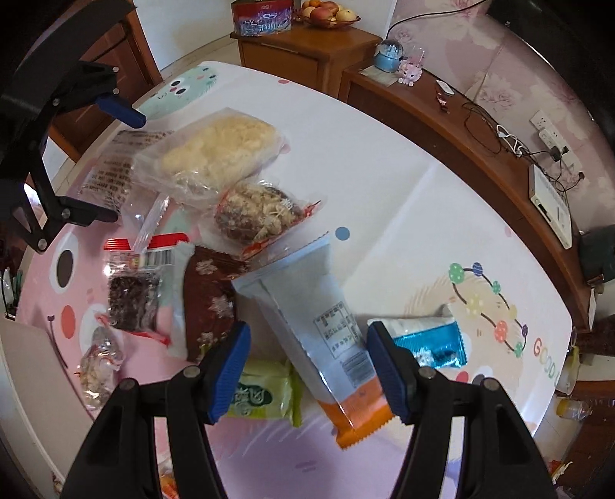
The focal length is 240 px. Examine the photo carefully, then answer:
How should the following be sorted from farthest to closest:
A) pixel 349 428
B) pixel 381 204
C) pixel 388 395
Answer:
pixel 381 204, pixel 349 428, pixel 388 395

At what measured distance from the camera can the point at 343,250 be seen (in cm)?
15.9

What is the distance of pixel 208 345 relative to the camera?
0.436 feet

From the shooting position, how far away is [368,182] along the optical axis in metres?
0.173

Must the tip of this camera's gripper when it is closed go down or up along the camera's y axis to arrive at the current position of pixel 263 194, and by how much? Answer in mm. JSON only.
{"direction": "up", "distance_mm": 78}

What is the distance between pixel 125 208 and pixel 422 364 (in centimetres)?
21.9

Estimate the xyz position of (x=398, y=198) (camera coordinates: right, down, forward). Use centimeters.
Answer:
(7.1, -5.2, 17.1)

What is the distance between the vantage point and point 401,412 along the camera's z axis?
66 millimetres

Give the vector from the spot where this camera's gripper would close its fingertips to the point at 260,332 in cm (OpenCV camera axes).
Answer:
(-3.2, 0.7, 1.4)

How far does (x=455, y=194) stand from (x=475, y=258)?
6.2 centimetres

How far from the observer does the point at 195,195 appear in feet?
0.437

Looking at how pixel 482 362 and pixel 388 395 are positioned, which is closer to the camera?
pixel 388 395

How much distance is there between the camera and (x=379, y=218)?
166mm

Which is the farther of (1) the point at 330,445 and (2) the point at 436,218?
(2) the point at 436,218

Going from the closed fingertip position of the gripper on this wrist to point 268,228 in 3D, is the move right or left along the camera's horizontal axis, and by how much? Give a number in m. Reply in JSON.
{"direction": "left", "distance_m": 0.022}

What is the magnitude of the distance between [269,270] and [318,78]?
0.822 meters

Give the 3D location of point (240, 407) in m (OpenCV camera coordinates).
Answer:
(-0.040, 0.085, 0.117)

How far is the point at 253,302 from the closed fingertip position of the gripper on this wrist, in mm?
42

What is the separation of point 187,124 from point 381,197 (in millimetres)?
201

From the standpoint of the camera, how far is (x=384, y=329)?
0.106 meters

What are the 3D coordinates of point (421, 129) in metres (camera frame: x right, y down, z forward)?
(0.402, -0.481, 0.669)

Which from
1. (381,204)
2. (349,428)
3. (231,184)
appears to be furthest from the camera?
(381,204)

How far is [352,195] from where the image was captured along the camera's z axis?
0.556ft

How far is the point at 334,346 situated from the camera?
109 mm

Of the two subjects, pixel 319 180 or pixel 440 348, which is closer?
pixel 440 348

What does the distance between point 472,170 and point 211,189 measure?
865 millimetres

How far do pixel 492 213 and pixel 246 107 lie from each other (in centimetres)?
26.7
